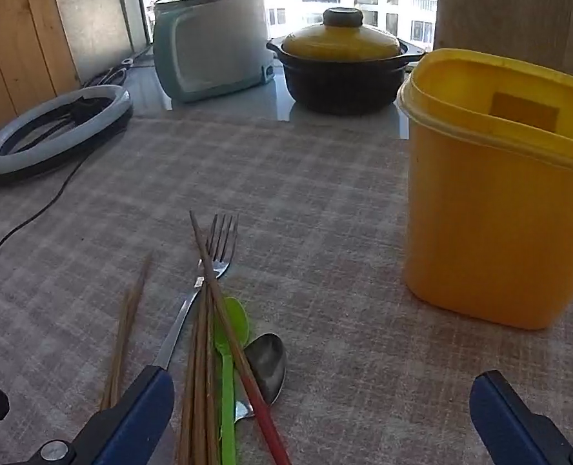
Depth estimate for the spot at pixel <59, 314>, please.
Approximately 10.7 inches.
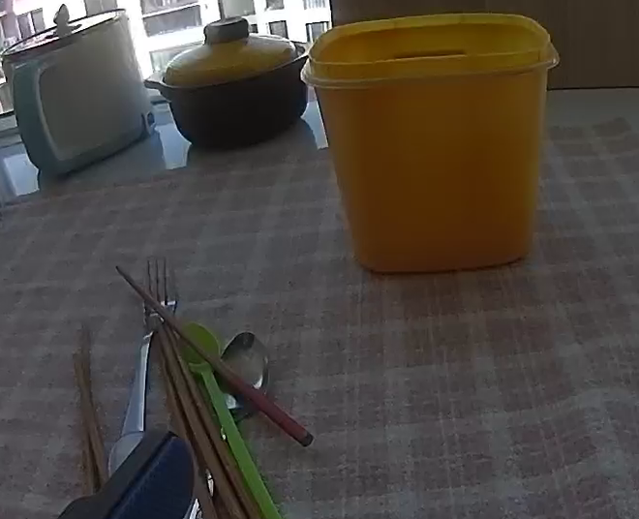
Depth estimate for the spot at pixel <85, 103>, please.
Approximately 24.3 inches.
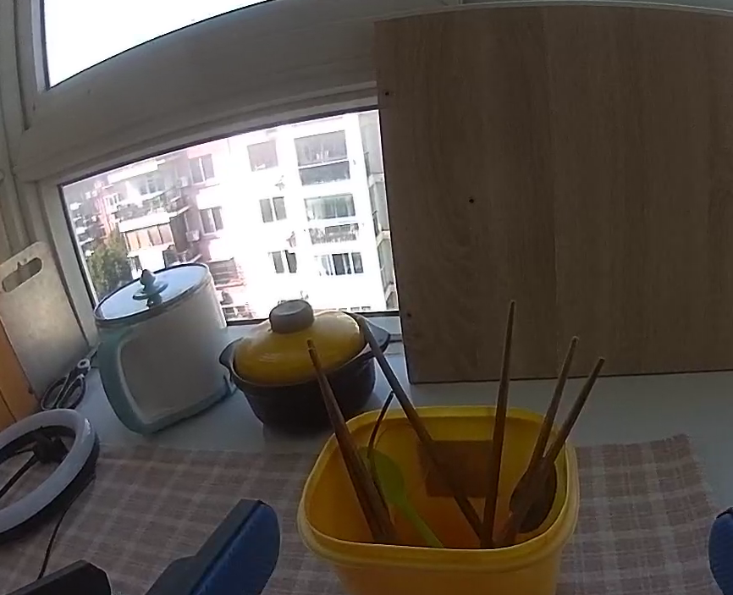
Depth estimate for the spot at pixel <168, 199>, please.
Approximately 29.8 inches.
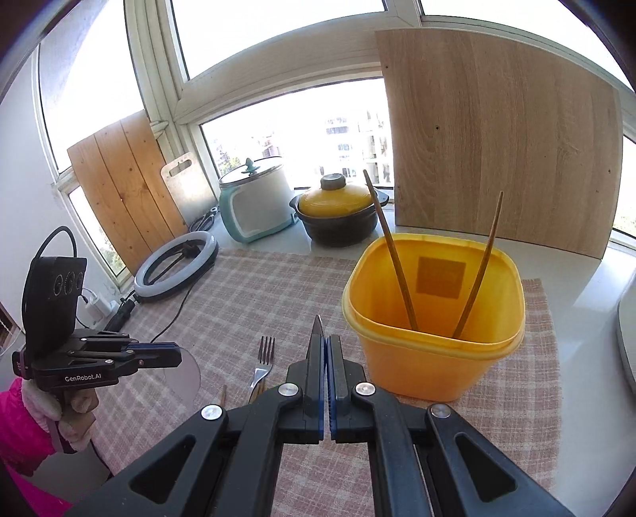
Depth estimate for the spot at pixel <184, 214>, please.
Approximately 26.9 inches.
